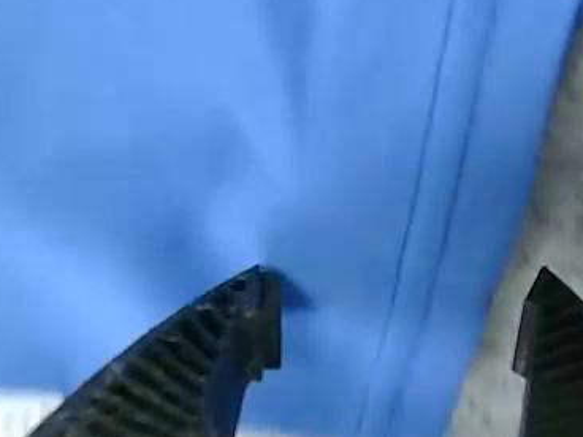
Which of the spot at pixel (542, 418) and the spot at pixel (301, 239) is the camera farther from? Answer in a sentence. I'd go with the spot at pixel (301, 239).
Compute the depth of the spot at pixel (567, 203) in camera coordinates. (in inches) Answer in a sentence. That's 5.1 inches.
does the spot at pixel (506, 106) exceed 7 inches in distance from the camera no
